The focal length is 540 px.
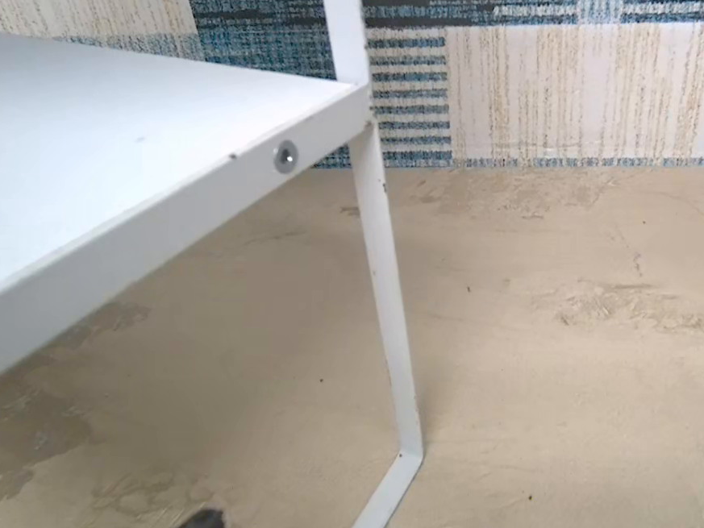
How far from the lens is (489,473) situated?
0.235 meters

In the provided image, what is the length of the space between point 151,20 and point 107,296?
0.464m

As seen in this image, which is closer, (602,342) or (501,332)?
(602,342)

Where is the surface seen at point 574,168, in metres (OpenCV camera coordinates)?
(0.190, -0.076, 0.434)

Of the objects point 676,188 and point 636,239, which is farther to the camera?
point 676,188

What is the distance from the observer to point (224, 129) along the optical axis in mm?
139

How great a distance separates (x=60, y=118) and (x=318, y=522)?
166mm

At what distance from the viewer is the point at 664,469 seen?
215 mm

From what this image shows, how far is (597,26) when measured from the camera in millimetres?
402

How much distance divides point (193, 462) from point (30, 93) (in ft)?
0.536

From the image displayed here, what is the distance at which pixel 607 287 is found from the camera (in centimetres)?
31.0

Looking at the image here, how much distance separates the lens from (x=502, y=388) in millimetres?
269

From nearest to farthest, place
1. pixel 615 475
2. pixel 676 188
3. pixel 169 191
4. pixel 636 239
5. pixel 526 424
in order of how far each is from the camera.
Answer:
pixel 169 191
pixel 615 475
pixel 526 424
pixel 636 239
pixel 676 188

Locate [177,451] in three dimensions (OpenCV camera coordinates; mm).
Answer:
(-74, 80, 286)

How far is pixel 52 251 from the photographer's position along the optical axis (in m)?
0.105

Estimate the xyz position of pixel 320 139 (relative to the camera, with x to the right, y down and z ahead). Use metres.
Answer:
(-0.006, -0.030, 0.146)

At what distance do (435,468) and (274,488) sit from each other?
0.070 meters

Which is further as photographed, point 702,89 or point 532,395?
point 702,89

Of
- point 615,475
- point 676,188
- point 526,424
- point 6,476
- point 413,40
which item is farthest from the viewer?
point 413,40

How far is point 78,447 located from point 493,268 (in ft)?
0.758

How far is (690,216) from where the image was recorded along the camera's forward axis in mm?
351

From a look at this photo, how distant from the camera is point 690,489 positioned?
0.675ft

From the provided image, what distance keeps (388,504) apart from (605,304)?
0.162 meters
